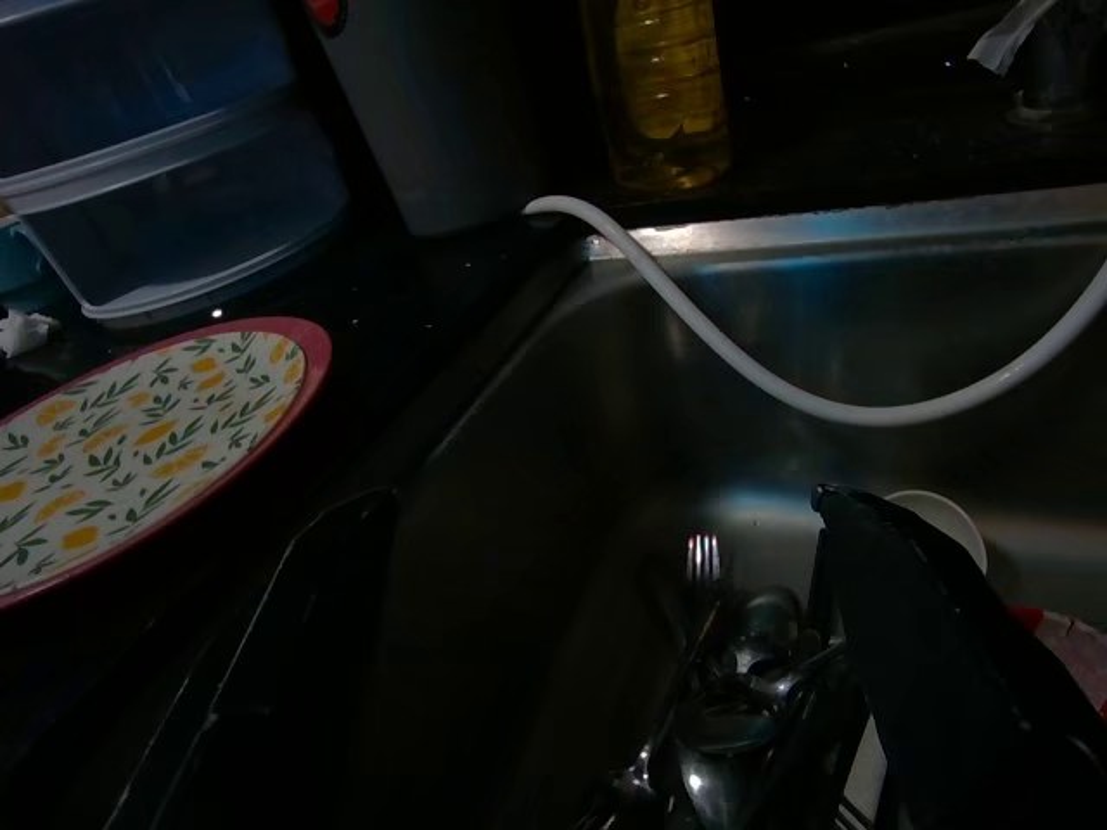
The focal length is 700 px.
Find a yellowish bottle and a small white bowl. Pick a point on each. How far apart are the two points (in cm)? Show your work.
Yellowish bottle: pixel (651, 47), depth ≈ 40.0 cm
Small white bowl: pixel (940, 510), depth ≈ 38.8 cm
Offset in the image plane ≈ 30.8 cm
Depth offset = 40.0 − 38.8 = 1.2 cm
Total distance = √(offset in the image plane² + depth offset²) = √(30.8² + 1.2²) = 30.8 cm
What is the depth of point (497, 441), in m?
0.349
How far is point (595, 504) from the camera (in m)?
0.429
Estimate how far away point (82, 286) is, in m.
0.510
